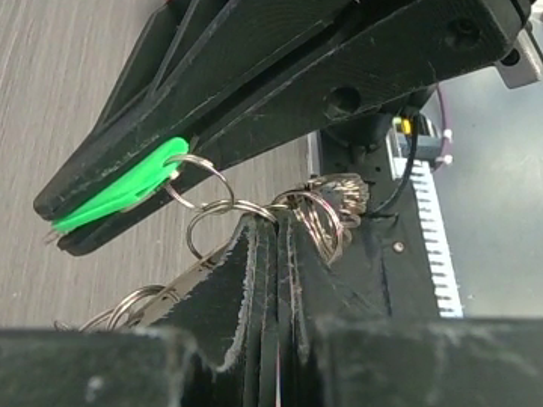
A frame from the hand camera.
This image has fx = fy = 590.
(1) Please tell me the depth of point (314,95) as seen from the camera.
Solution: 14.3 cm
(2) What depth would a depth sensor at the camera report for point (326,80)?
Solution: 14.1 cm
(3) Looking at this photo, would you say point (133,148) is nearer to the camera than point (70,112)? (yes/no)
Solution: yes
